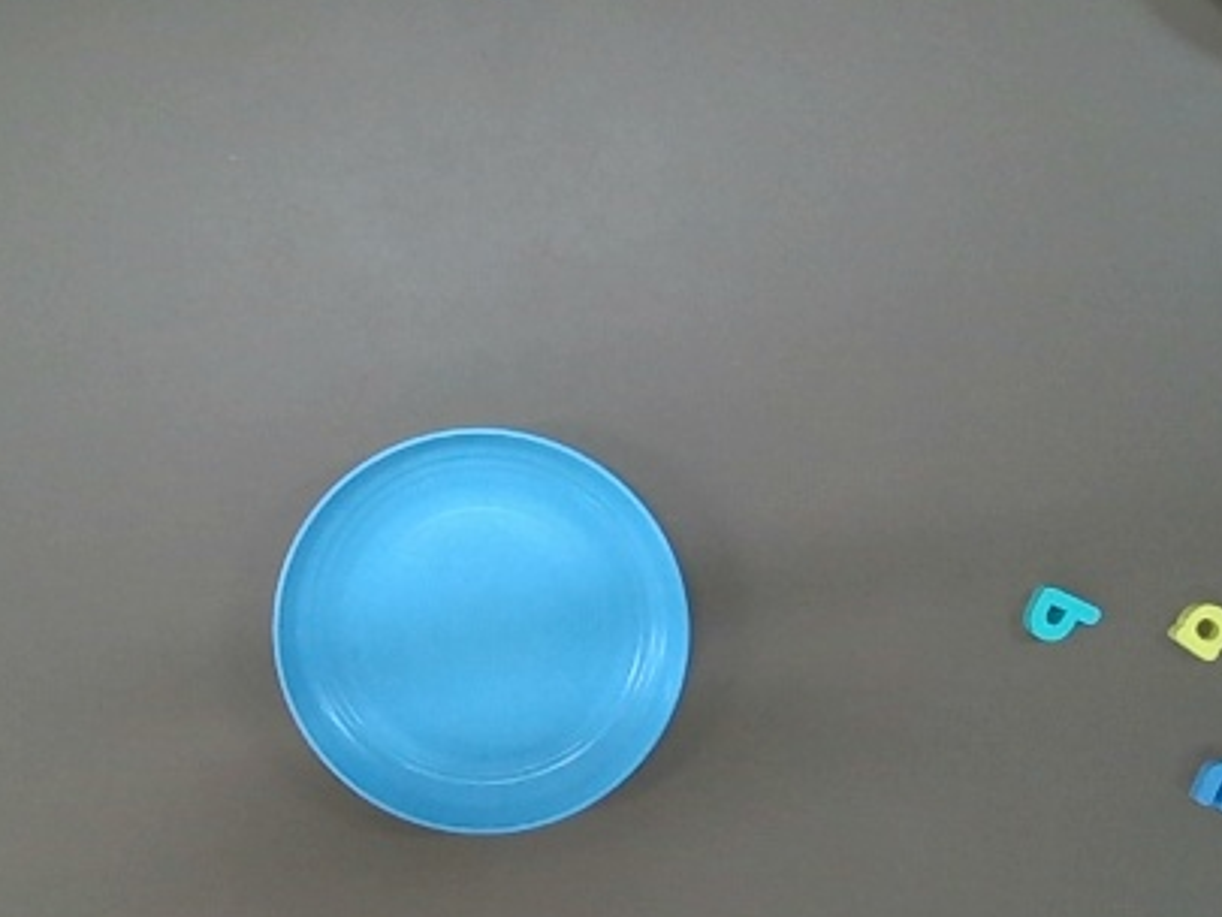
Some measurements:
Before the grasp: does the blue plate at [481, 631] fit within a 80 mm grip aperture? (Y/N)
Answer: N.
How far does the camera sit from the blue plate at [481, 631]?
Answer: 575 mm.
